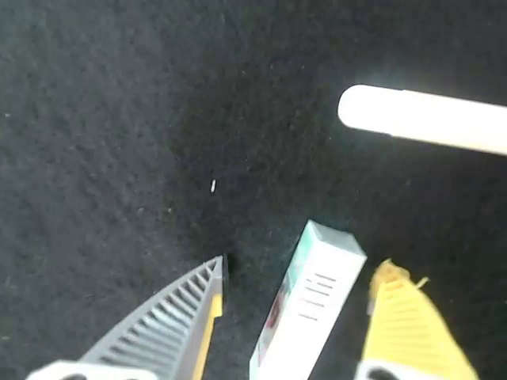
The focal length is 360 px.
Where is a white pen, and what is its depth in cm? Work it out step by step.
Position in the image: (428, 119)
Edges: (420, 140), (428, 93)
Size in the image = √((428 - 420)² + (140 - 93)²) = 48 px
Real size ≈ 1.4 cm
Depth = focal length × real size / size in the image = 360 × 1.4 / 48 = 10.5 cm
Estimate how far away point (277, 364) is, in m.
0.123
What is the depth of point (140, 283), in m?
0.135
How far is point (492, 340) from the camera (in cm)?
13.5
